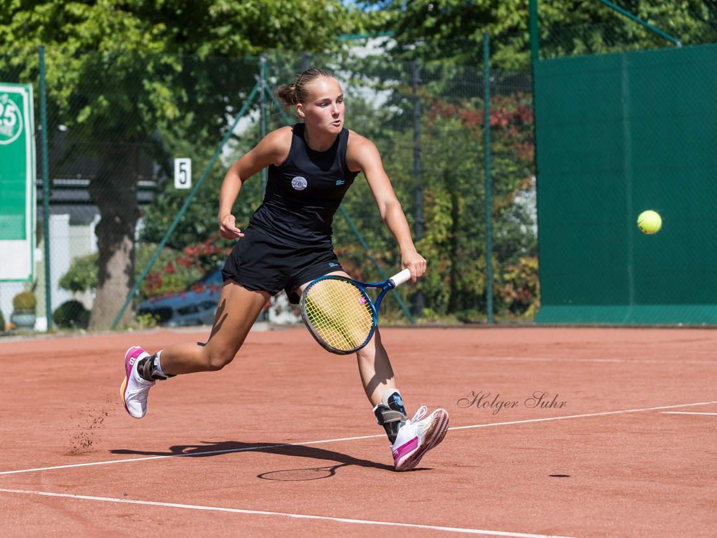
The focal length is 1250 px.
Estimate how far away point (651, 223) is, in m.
10.867
